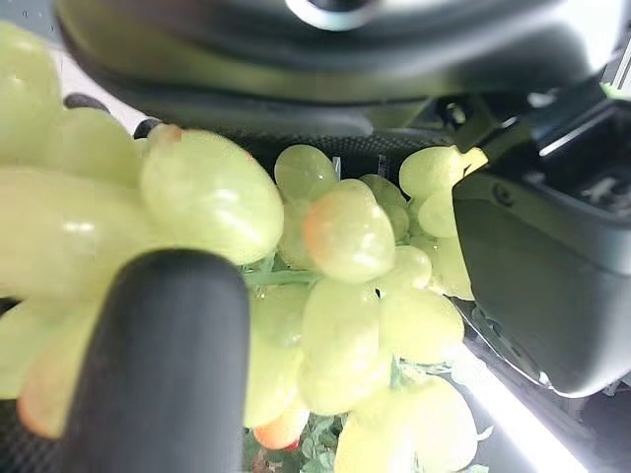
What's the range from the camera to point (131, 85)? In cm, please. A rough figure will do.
5 cm
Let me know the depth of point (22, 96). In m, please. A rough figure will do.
0.06 m
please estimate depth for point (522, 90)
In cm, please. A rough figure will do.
5 cm
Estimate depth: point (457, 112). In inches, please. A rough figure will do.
2 in
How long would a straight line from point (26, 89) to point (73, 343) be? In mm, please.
55 mm
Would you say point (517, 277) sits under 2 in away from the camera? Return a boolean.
false
